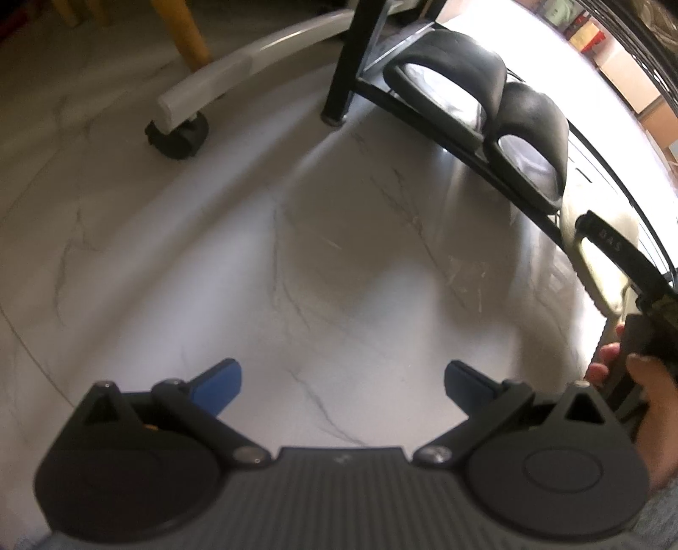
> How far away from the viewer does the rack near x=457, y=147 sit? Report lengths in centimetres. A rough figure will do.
Roughly 24 centimetres from the viewpoint.
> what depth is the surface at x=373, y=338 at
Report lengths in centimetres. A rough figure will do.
The depth is 23 centimetres.
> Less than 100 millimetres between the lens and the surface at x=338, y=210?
No
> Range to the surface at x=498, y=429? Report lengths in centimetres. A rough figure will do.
7 centimetres from the camera.
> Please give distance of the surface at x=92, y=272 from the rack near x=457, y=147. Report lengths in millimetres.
It comes to 313 millimetres.
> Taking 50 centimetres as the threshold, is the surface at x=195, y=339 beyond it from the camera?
No
